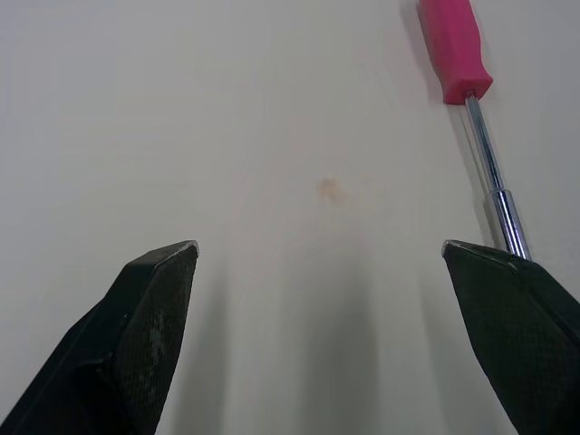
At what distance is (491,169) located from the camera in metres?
0.15

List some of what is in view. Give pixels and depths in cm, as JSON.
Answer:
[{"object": "pink screwdriver", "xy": [458, 45], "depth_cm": 17.1}]

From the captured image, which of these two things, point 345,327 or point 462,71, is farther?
point 462,71

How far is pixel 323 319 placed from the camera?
13.3 centimetres

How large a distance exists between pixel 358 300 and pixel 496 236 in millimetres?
63

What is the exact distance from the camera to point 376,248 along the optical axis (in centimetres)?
14.4

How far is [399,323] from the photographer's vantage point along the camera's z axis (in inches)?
5.20

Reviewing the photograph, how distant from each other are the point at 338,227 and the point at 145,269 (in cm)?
9.0

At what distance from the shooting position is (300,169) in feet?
0.52

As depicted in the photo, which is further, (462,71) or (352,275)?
(462,71)

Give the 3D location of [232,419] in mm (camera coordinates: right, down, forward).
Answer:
(-20, 67, 119)

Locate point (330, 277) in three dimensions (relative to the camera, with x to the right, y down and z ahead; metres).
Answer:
(0.015, 0.023, 0.139)

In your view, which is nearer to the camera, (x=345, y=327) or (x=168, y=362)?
(x=168, y=362)

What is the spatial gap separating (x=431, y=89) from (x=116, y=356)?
184 mm

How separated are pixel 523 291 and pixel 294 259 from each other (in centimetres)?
8.6

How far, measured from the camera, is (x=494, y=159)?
153mm

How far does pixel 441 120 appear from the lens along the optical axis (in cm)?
17.6

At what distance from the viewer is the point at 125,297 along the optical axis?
64 millimetres
